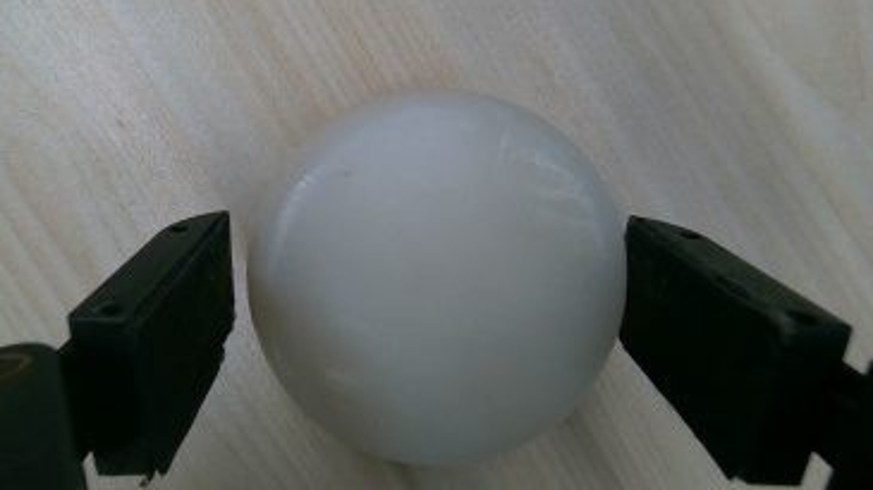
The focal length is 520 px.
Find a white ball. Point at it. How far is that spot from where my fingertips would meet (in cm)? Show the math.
Where the fingertips would meet: at (413, 242), depth ≈ 11.2 cm
White ball: at (438, 254), depth ≈ 7.4 cm
Forward = object depth - fingertip depth = 7.4 - 11.2 = -3.8 cm
Right of the fingertips ≈ 0.1 cm
Down from the fingertips ≈ -0.1 cm
Distance = √(forward² + right² + down²) = √((-3.8)² + 0.1² + (-0.1)²) = 3.8 cm
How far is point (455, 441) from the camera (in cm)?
8.7
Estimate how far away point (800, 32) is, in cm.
11.4
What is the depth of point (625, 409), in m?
0.123
